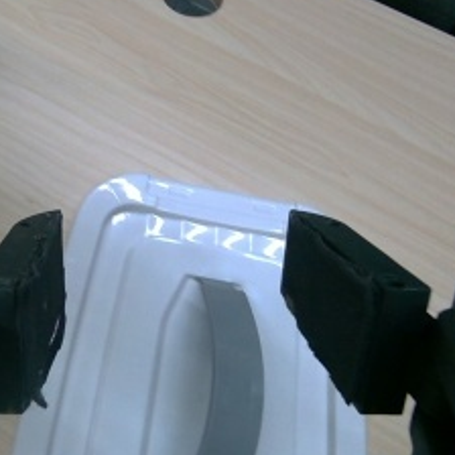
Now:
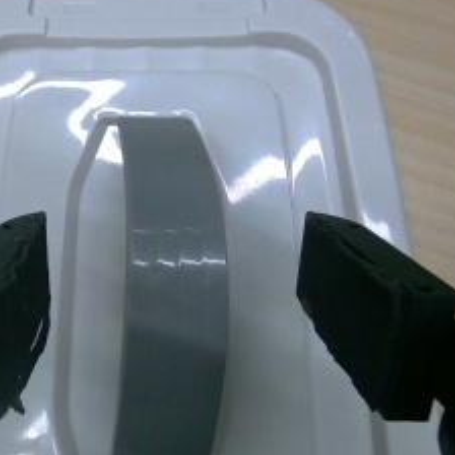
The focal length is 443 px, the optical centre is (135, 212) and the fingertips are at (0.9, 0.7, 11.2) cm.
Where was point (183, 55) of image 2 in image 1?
[241, 239]
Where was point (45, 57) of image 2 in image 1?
[153, 224]
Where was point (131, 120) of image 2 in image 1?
[206, 279]
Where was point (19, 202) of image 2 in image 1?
[126, 323]
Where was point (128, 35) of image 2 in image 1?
[210, 220]
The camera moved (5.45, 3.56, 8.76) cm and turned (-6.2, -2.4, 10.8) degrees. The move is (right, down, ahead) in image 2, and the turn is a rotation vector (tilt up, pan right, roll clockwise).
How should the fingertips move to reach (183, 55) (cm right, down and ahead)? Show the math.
In image 1: (241, 239)
Lens distortion: small
With the camera's turn undone = (241, 239) rotated by (6.2, 2.4, -10.8) degrees = (260, 169)
Shift in y = 169 − 55 = 114 px
Pixels from centre = 169 − 212 = -43 px
Depth = (focal length × move down − pixels from centre × move ahead) / shift = (443 × 3.56 − (-43) × 8.76) / 114 = (1577.08 − (-376.68)) / 114 = 1953.76 / 114 = 17.1 cm
Right of the camera = (x − centre x) × depth / focal length = (183 − 135) × 17.1 / 443 = 1.9 cm
Down from the camera = (y − centre y) × depth / focal length = (55 − 212) × 17.1 / 443 = -6.1 cm
Offset = (right, down, depth) − fingertips = (1.9, -6.1, 17.1) − (0.9, 0.7, 11.2) = (1.0, -6.8, 5.9) cm
Between the fingers? no
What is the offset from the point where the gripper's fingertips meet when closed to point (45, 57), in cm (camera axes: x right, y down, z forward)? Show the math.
In image 1: (153, 224)
Lens distortion: small
With the camera's turn undone = (153, 224) rotated by (6.2, 2.4, -10.8) degrees = (169, 171)
Shift in x = 169 − 45 = 124 px
Pixels from centre = 169 − 135 = 34 px
Depth = (focal length × move right − pixels from centre × move ahead) / shift = (443 × 5.45 − 34 × 8.76) / 124 = (2414.35 − 297.84) / 124 = 2116.51 / 124 = 17.1 cm
Right of the camera = (x − centre x) × depth / focal length = (45 − 135) × 17.1 / 443 = -3.5 cm
Down from the camera = (y − centre y) × depth / focal length = (57 − 212) × 17.1 / 443 = -6.0 cm
Offset = (right, down, depth) − fingertips = (-3.5, -6.0, 17.1) − (0.9, 0.7, 11.2) = (-4.4, -6.7, 5.9) cm
Between the fingers? no
